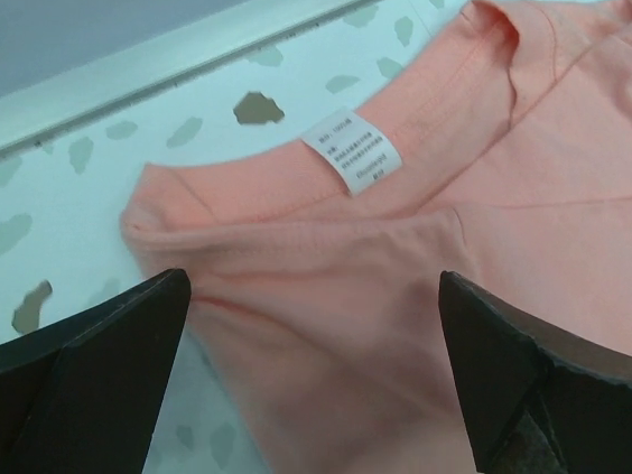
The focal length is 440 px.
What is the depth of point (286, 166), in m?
0.174
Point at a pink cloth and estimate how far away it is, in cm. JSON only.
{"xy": [537, 127], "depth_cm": 19.1}
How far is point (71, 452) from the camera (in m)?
0.082
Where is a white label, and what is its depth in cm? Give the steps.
Location: (363, 155)
Endpoints: (325, 117), (381, 178)
Size in pixels = √((381 - 325)² + (178 - 117)²) = 83 px
True size ≈ 3.4 cm
Depth = focal length · true size / size in pixels = 440 · 3.4 / 83 = 18.0 cm
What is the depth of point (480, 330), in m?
0.108
